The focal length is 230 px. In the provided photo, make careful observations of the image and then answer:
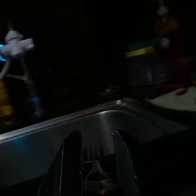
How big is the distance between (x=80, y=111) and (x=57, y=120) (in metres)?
0.077

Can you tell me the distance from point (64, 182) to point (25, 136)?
0.644 metres

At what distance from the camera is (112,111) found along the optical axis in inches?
27.10

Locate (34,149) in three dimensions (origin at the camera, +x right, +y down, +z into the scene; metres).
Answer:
(-0.192, 0.155, 0.672)

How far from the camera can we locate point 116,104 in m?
0.730

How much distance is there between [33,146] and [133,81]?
0.393 meters

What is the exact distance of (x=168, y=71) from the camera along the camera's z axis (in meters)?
0.743

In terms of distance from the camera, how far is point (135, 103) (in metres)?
0.636

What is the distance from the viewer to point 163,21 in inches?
30.19

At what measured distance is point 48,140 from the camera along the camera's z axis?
26.72 inches

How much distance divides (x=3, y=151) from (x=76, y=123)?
9.19 inches

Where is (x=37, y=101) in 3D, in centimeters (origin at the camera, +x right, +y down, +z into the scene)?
(-18.3, 0.9, 68.4)

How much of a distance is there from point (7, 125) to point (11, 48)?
285 millimetres

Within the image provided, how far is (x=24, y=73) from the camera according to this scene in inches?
28.37

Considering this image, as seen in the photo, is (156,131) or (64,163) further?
(156,131)

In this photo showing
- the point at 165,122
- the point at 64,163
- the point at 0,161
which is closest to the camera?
the point at 64,163

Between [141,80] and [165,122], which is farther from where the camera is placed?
[141,80]

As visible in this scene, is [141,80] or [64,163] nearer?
[64,163]

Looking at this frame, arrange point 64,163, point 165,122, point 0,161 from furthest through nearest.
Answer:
point 0,161 → point 165,122 → point 64,163

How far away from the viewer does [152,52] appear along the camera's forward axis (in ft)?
2.443

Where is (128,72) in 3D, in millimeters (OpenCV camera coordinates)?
(105, -88, 801)

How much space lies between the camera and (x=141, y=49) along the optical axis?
75.8 cm

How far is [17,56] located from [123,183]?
563 mm
